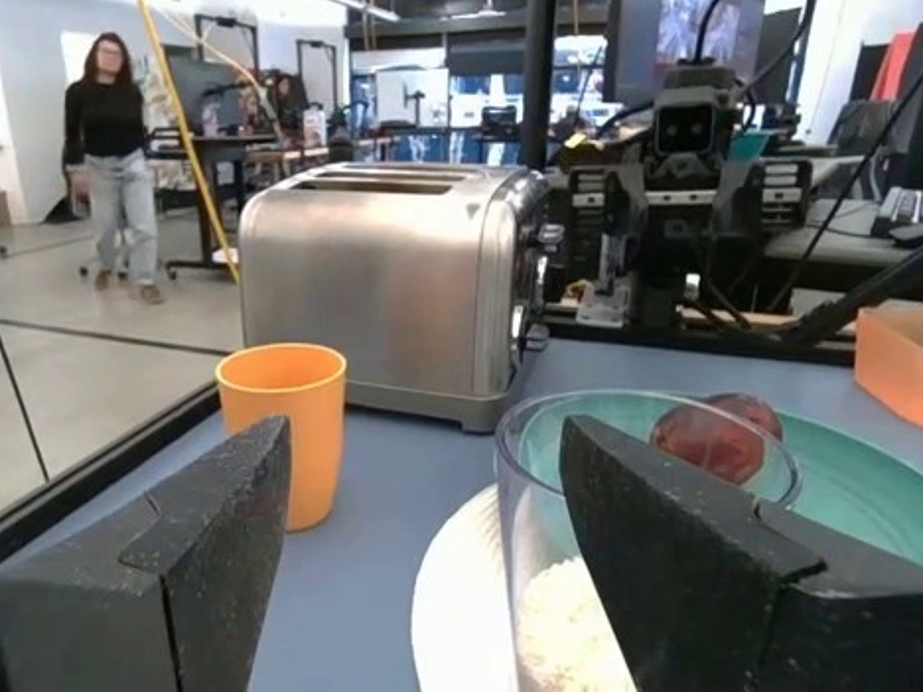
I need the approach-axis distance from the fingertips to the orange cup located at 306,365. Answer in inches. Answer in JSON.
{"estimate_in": 11.6}
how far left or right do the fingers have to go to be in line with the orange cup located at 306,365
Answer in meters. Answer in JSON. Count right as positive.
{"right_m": -0.053}
